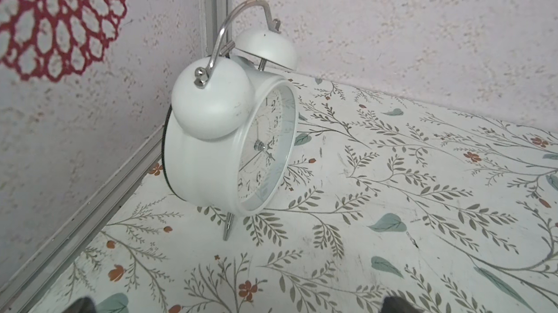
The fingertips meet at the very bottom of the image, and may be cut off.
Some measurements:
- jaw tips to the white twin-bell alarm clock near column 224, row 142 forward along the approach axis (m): 0.097
